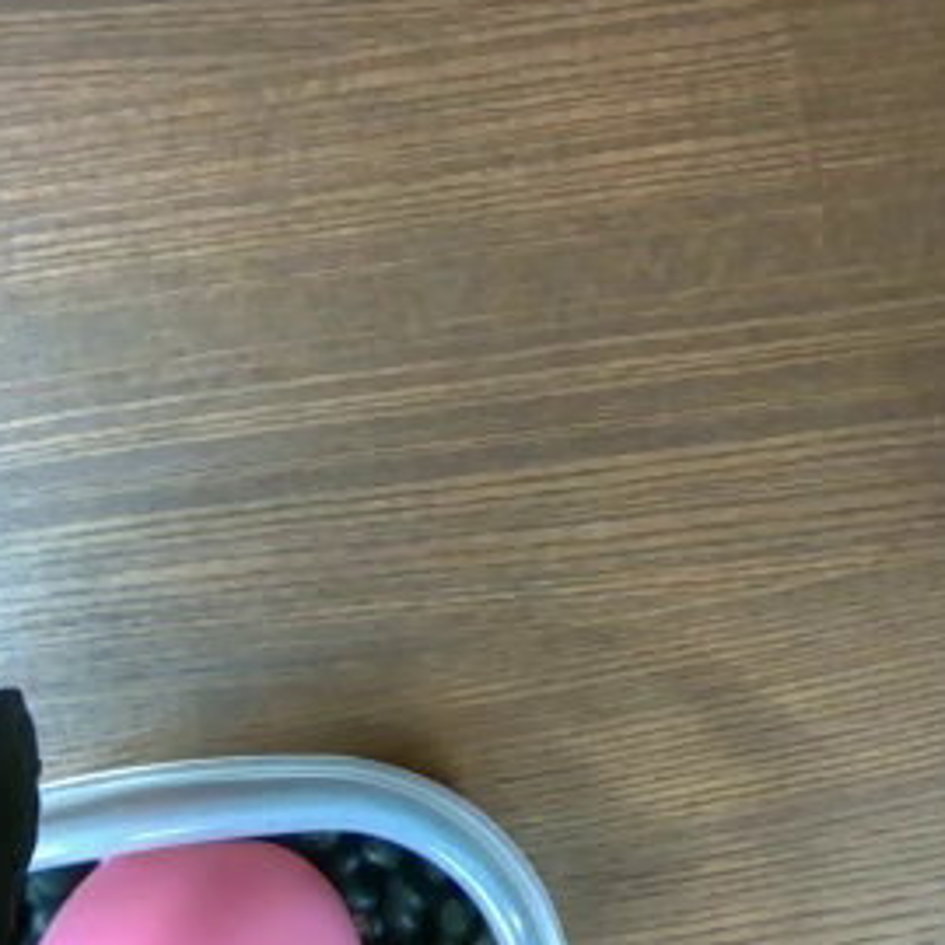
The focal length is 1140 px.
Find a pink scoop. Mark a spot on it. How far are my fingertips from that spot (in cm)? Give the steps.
Where the fingertips would meet: at (584, 767), depth ≈ 9.5 cm
Pink scoop: at (204, 911), depth ≈ 20.2 cm
Ahead = object depth − fingertip depth = 20.2 − 9.5 = 10.7 cm
Right of the fingertips ≈ -6.8 cm
Down from the fingertips ≈ 6.6 cm
Total distance = √(ahead² + right² + down²) = √(10.7² + (-6.8)² + 6.6²) = 14.3 cm
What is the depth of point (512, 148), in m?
0.28
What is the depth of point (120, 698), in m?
0.27
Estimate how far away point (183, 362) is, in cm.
27.3
